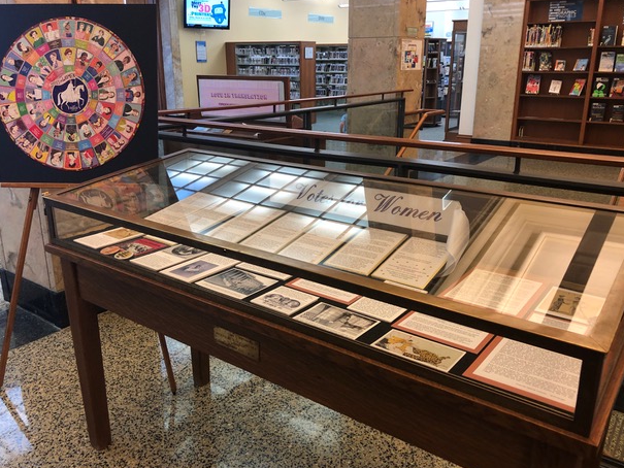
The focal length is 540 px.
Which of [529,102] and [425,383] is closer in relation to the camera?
[425,383]

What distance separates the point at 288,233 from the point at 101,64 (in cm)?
126

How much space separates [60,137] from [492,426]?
6.40 feet

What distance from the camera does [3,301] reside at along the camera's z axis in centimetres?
334

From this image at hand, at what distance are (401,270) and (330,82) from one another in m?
14.4

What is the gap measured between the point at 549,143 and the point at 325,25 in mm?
10844

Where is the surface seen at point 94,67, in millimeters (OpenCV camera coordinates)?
(-878, -672, 2179)

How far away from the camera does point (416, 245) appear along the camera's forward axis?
1374 millimetres

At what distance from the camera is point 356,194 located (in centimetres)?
168

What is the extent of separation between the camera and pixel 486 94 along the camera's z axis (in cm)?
857

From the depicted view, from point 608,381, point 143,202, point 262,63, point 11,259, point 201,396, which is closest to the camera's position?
point 608,381

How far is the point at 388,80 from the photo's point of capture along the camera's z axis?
21.2 ft

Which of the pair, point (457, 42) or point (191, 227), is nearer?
point (191, 227)

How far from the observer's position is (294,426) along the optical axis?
2160 millimetres

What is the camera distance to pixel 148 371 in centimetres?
255

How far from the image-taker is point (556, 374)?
1.06 meters

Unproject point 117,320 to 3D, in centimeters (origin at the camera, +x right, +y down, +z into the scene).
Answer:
(-111, 49, 306)

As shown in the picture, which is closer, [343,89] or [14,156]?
[14,156]

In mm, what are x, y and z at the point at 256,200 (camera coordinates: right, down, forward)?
(-184, -111, 1785)

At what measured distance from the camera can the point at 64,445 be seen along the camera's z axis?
2.04 meters

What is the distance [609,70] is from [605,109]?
0.57m

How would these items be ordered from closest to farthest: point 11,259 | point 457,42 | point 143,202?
1. point 143,202
2. point 11,259
3. point 457,42

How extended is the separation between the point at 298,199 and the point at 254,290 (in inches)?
15.7
